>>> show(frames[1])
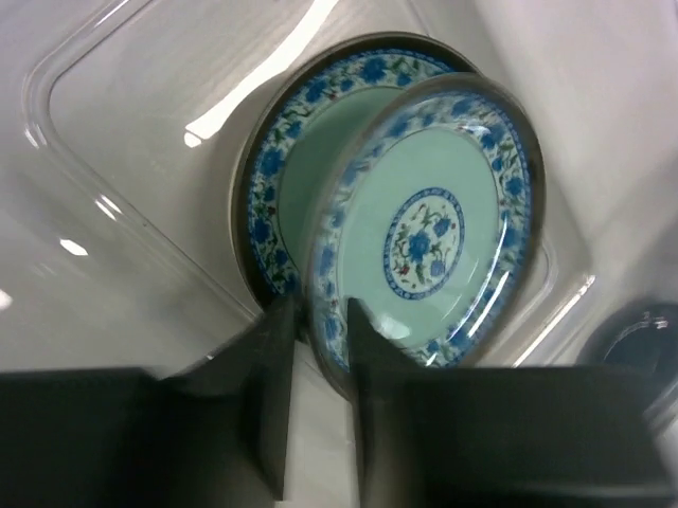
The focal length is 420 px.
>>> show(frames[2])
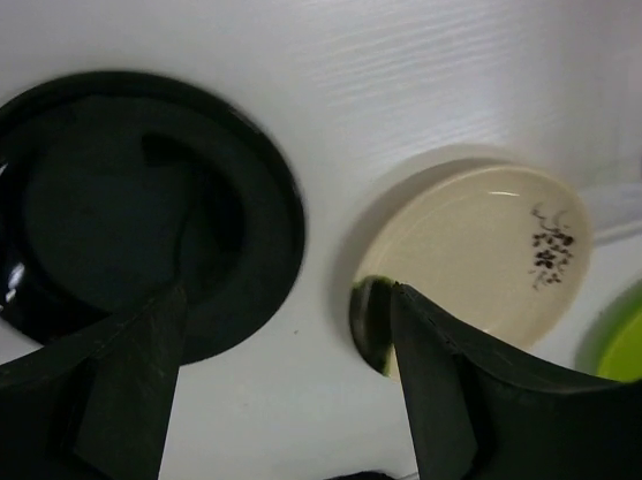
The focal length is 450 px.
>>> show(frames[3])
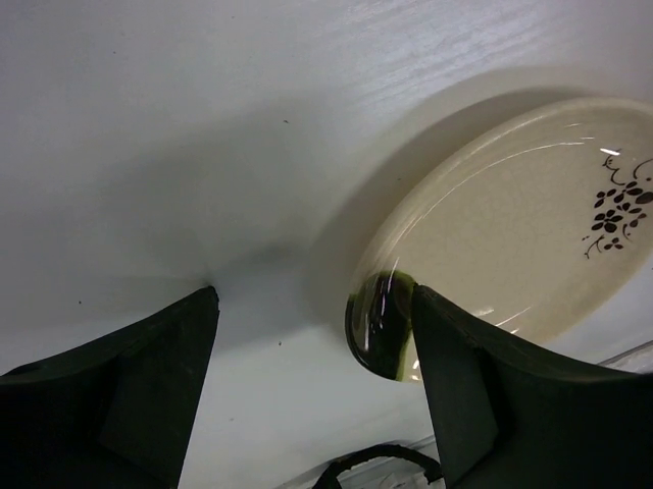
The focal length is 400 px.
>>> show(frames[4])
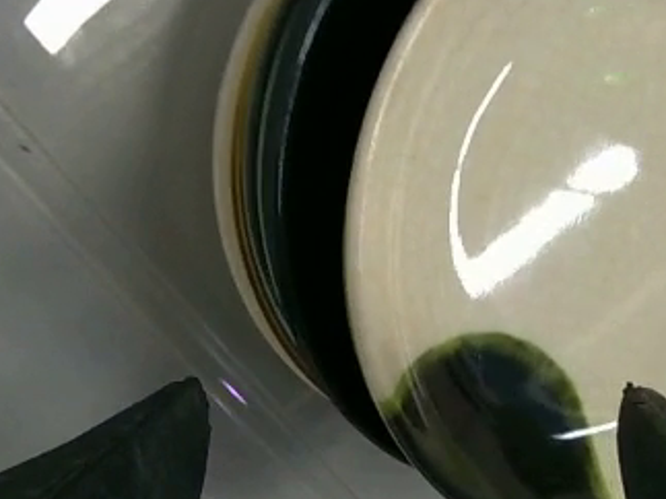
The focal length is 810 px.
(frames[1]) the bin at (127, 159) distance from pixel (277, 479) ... 150 millimetres
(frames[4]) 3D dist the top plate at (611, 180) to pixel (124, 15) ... 114 millimetres
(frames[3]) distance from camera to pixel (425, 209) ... 146 millimetres
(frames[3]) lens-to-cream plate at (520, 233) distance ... 171 millimetres
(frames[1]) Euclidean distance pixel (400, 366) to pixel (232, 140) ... 152 millimetres
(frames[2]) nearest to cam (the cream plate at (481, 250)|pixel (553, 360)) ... the cream plate at (481, 250)
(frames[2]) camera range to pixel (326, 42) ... 191 millimetres
